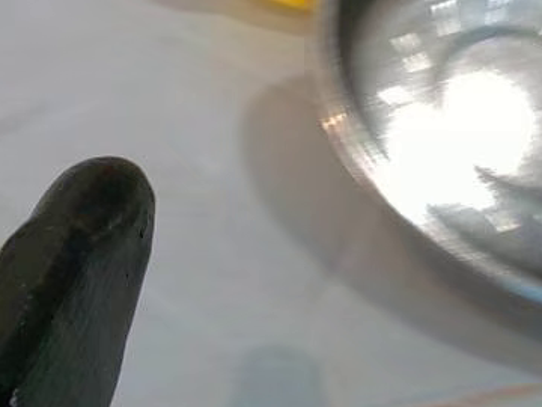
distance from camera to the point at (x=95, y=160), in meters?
Its depth is about 0.097 meters.

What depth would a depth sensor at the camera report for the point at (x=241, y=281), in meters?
Around 0.162 meters.

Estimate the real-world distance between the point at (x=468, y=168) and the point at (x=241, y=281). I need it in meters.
Roughly 0.081 meters in a straight line.

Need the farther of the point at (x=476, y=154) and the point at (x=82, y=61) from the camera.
the point at (x=82, y=61)

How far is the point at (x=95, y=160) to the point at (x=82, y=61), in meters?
They're about 0.145 meters apart.

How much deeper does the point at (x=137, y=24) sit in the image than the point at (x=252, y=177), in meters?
0.061 meters farther.

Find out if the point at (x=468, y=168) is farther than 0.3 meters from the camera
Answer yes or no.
no

